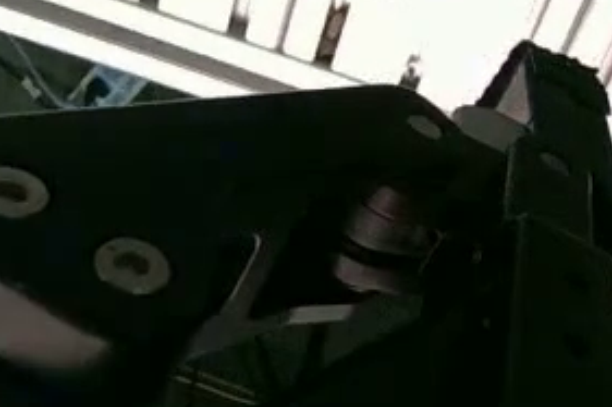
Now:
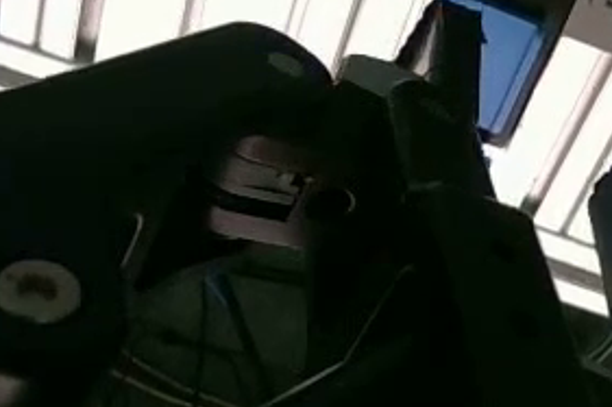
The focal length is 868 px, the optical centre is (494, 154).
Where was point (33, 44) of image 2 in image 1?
out of view
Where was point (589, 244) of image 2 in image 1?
hidden
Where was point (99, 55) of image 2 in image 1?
out of view
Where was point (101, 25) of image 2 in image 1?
out of view
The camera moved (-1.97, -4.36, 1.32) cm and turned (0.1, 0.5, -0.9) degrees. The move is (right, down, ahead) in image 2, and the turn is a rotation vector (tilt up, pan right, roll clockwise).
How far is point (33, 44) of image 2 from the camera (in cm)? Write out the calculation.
Match in image 1: out of view, so can't triangulate
Depth ≈ 35.9 cm
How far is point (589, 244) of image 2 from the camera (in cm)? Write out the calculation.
Match in image 1: hidden, so can't triangulate
Depth ≈ 40.1 cm
